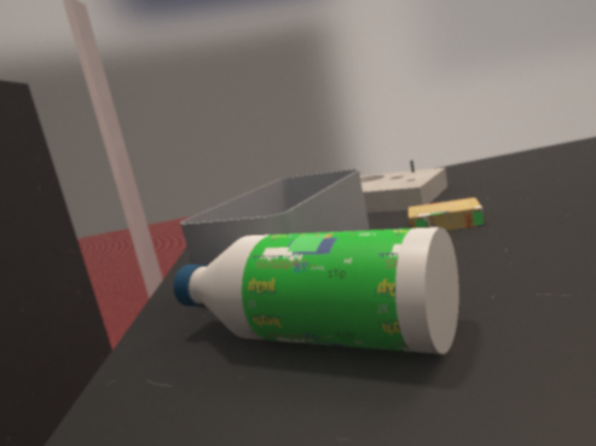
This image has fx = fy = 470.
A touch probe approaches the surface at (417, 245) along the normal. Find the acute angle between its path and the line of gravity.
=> approx. 25°
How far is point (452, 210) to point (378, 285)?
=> approx. 0.254 m
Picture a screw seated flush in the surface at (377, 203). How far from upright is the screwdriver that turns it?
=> approx. 90°
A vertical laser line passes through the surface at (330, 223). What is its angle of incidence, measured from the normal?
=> approx. 90°
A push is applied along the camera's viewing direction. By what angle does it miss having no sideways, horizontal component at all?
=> approx. 77°
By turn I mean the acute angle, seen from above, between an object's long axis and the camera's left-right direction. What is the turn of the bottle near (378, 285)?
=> approx. 31°
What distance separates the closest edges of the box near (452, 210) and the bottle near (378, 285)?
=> approx. 0.173 m
